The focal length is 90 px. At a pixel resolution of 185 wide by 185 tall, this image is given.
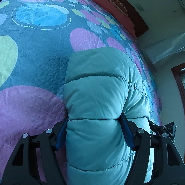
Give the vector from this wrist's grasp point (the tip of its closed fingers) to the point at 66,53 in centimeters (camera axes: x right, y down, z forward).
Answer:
(-5.2, -10.6, 1.2)

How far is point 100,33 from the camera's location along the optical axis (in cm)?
25.6

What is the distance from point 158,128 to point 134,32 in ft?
4.43

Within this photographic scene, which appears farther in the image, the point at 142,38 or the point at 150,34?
the point at 142,38

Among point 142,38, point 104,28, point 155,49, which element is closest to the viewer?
point 104,28

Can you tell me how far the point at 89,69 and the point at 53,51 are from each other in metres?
0.08

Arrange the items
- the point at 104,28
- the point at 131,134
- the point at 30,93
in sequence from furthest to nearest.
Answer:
the point at 104,28
the point at 30,93
the point at 131,134

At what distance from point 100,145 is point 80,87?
0.221ft

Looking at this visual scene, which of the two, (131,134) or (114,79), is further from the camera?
(114,79)

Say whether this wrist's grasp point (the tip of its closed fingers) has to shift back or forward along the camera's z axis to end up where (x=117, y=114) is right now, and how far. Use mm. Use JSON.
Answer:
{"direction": "back", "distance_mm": 37}

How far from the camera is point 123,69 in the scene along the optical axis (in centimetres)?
10.7

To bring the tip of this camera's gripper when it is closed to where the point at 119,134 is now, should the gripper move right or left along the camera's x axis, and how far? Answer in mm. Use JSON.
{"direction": "right", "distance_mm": 26}

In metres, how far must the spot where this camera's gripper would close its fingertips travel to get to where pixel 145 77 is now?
0.54

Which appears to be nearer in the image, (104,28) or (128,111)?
(128,111)

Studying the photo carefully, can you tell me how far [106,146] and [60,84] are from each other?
4.20 inches

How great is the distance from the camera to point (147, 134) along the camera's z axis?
63 millimetres

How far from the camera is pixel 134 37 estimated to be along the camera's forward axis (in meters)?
0.97

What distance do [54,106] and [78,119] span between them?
1.81 inches

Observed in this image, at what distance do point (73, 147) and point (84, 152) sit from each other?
13 millimetres

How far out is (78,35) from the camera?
17.3 centimetres

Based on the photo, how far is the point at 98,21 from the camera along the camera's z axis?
0.991ft

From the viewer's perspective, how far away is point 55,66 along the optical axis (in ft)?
0.42

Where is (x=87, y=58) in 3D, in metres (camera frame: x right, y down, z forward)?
(-0.007, -0.048, 0.119)

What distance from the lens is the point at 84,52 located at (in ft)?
0.42

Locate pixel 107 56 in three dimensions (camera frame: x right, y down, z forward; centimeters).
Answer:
(2.1, -4.9, 11.2)

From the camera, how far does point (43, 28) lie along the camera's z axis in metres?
0.11

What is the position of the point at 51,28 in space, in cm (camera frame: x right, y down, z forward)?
(-8.2, -12.5, 12.3)
